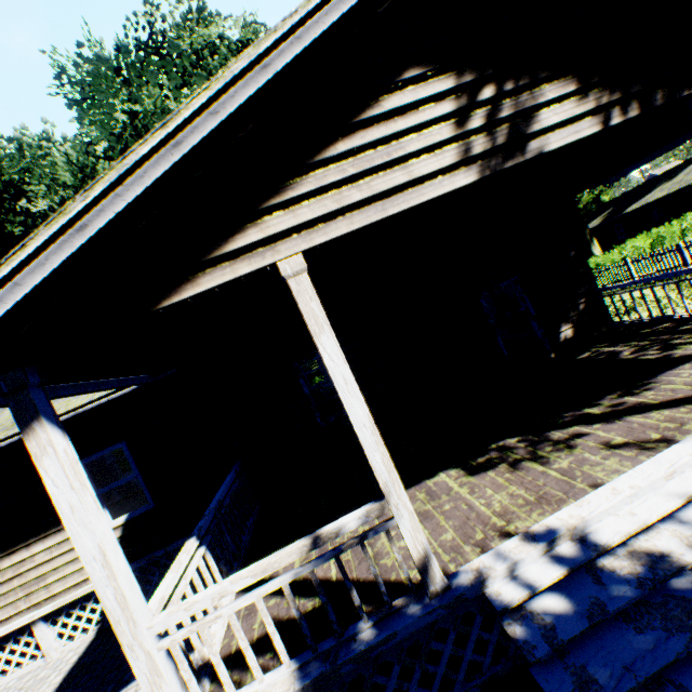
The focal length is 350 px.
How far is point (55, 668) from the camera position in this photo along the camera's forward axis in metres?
6.84

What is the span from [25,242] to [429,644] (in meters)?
4.71

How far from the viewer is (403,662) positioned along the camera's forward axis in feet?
10.7

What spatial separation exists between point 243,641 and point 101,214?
3.71m

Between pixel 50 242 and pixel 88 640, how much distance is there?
30.2 feet

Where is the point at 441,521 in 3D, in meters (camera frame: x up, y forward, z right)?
(-2.23, 4.39, 1.21)

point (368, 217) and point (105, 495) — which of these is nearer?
point (368, 217)

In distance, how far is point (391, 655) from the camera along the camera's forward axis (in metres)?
3.25

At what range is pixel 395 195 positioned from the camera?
3.31 metres

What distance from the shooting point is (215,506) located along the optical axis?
549cm

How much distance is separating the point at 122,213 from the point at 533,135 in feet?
12.7

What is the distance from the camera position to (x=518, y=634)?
288 centimetres

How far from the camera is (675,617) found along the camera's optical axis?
2.69m

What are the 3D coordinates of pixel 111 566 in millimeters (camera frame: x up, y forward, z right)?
(-1838, 2891, -1956)

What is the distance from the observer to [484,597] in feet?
11.1

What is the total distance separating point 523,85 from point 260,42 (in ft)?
8.73

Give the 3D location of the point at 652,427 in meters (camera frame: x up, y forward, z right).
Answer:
(-1.03, 4.37, 3.87)

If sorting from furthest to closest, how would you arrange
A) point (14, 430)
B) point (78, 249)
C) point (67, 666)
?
point (67, 666)
point (14, 430)
point (78, 249)

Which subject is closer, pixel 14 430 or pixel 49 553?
pixel 14 430

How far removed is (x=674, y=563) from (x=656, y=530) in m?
0.41

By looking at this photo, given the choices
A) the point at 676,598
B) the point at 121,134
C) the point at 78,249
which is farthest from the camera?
the point at 121,134

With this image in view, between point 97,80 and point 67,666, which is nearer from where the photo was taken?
point 67,666

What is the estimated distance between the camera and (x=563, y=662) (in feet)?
8.94
